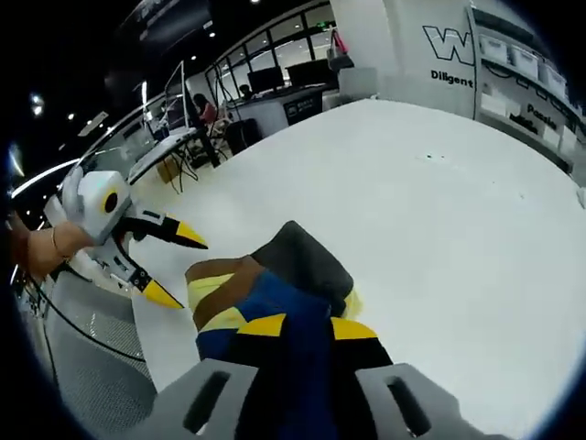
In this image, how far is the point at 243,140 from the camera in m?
2.14

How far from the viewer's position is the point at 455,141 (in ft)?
1.17

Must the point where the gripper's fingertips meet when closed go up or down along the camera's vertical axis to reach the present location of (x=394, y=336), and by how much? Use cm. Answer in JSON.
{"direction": "down", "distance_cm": 3.9}

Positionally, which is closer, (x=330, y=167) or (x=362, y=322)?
(x=362, y=322)

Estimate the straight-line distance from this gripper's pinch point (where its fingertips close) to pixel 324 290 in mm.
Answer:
40

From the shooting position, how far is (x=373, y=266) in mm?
193

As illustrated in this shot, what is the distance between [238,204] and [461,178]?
413 mm

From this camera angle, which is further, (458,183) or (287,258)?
(458,183)

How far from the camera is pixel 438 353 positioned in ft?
0.37

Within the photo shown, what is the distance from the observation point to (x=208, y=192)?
399 mm

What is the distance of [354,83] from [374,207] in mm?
2200

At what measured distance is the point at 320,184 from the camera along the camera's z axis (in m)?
0.32

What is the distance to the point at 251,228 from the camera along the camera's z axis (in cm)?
27.7

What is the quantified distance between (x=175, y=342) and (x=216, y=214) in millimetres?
228

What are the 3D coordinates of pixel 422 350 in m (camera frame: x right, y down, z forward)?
(0.104, 0.106, 0.120)

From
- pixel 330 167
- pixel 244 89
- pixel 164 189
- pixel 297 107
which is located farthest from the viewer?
pixel 244 89

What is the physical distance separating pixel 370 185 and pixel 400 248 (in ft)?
0.42

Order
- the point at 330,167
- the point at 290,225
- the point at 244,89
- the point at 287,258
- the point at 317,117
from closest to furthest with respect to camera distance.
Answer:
the point at 287,258
the point at 290,225
the point at 330,167
the point at 317,117
the point at 244,89

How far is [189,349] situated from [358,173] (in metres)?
0.36

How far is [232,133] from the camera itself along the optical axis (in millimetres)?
2138

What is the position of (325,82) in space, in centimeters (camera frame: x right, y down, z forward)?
(26.9, -178.8, 185.6)

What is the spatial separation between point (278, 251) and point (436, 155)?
1.228 ft

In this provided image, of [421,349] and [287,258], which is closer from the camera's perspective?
[421,349]

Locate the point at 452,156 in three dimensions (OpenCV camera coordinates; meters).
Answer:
(0.327, -0.160, 0.308)

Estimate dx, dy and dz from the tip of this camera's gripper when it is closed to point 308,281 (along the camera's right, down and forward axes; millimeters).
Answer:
(-7, -5, 53)

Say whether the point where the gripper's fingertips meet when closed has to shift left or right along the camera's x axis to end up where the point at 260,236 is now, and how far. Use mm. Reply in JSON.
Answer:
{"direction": "left", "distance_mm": 71}

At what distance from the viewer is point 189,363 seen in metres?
0.15
